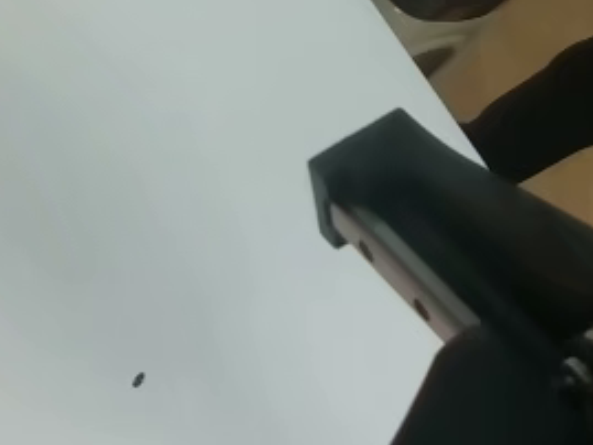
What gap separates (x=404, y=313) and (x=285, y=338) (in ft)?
0.233

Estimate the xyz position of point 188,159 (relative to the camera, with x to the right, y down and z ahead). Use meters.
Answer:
(-0.041, -0.024, 0.504)

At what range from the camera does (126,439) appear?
1.388ft

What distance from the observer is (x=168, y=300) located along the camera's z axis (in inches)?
18.23

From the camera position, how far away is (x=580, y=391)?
0.551 feet

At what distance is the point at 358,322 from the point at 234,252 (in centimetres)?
6.1

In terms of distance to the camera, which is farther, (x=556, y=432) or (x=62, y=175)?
(x=62, y=175)

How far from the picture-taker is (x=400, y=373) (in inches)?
20.62

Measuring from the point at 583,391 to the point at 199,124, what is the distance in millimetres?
361

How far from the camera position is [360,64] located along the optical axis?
607mm

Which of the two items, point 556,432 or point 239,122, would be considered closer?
point 556,432

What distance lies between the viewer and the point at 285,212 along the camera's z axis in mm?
525

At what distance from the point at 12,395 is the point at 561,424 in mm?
267

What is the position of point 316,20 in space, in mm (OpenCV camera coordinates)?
(9, -91, 601)

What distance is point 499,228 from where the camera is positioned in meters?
0.190

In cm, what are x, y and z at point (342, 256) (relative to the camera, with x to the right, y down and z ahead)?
(1.9, 1.4, 53.6)

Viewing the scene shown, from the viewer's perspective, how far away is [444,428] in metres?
0.166

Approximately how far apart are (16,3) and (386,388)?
19.9 cm

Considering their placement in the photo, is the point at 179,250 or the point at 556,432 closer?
the point at 556,432

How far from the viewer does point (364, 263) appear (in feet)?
1.777

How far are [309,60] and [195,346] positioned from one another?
172mm
